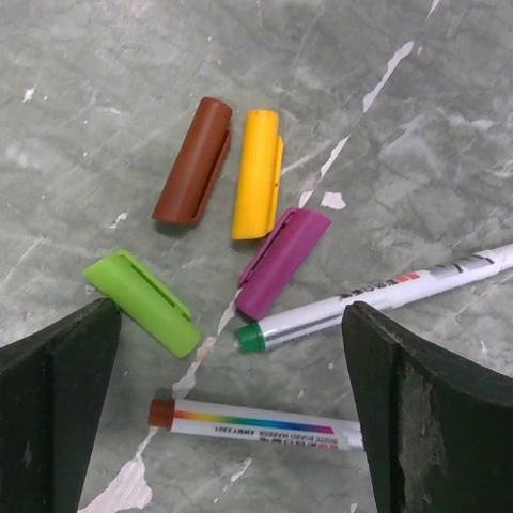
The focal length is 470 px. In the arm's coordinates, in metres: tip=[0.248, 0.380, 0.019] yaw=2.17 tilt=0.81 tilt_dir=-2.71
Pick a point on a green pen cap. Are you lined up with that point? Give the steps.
Green pen cap: pixel (118, 275)
Where the gripper would land if lowered vertically: (225, 305)
Error right in the picture ≈ -0.035 m
Error up in the picture ≈ 0.012 m
Picture right, in the arm's axes = (cos(yaw), sin(yaw)) = (cos(2.17), sin(2.17)) = (-0.564, 0.826)
Picture up, in the arm's axes = (-sin(yaw), cos(yaw)) = (-0.826, -0.564)
Move = error right × picture right + error up × picture up = -0.035 × (-0.564, 0.826) + 0.012 × (-0.826, -0.564) = (0.010, -0.036) m
New position = tip + move = (0.248, 0.380) + (0.010, -0.036) = (0.258, 0.344) m
Distance to move = √(0.010² + (-0.036)²) = 0.037 m
Lined up (within 0.02 m)? 0.037 ≥ 0.02, so no
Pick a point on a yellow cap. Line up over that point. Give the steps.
Yellow cap: pixel (263, 143)
Where the gripper would land if lowered vertically: (225, 305)
Error right in the picture ≈ 0.011 m
Error up in the picture ≈ 0.054 m
Picture right, in the arm's axes = (cos(yaw), sin(yaw)) = (cos(2.17), sin(2.17)) = (-0.564, 0.826)
Picture up, in the arm's axes = (-sin(yaw), cos(yaw)) = (-0.826, -0.564)
Move = error right × picture right + error up × picture up = 0.011 × (-0.564, 0.826) + 0.054 × (-0.826, -0.564) = (-0.051, -0.021) m
New position = tip + move = (0.248, 0.380) + (-0.051, -0.021) = (0.197, 0.359) m
Distance to move = √((-0.051)² + (-0.021)²) = 0.055 m
Lined up to begin with (within 0.02 m)? 0.055 ≥ 0.02, so no
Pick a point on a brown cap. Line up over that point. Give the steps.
Brown cap: pixel (193, 173)
Where the gripper would land if lowered vertically: (225, 305)
Error right in the picture ≈ -0.011 m
Error up in the picture ≈ 0.044 m
Picture right, in the arm's axes = (cos(yaw), sin(yaw)) = (cos(2.17), sin(2.17)) = (-0.564, 0.826)
Picture up, in the arm's axes = (-sin(yaw), cos(yaw)) = (-0.826, -0.564)
Move = error right × picture right + error up × picture up = -0.011 × (-0.564, 0.826) + 0.044 × (-0.826, -0.564) = (-0.030, -0.034) m
New position = tip + move = (0.248, 0.380) + (-0.030, -0.034) = (0.218, 0.346) m
Distance to move = √((-0.030)² + (-0.034)²) = 0.045 m
Lined up to begin with (within 0.02 m)? 0.045 ≥ 0.02, so no
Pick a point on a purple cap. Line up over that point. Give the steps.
Purple cap: pixel (294, 237)
Where the gripper would land if lowered vertically: (225, 305)
Error right in the picture ≈ 0.022 m
Error up in the picture ≈ 0.024 m
Picture right, in the arm's axes = (cos(yaw), sin(yaw)) = (cos(2.17), sin(2.17)) = (-0.564, 0.826)
Picture up, in the arm's axes = (-sin(yaw), cos(yaw)) = (-0.826, -0.564)
Move = error right × picture right + error up × picture up = 0.022 × (-0.564, 0.826) + 0.024 × (-0.826, -0.564) = (-0.032, 0.005) m
New position = tip + move = (0.248, 0.380) + (-0.032, 0.005) = (0.216, 0.385) m
Distance to move = √((-0.032)² + 0.005²) = 0.032 m
Lined up to begin with (within 0.02 m)? 0.032 ≥ 0.02, so no
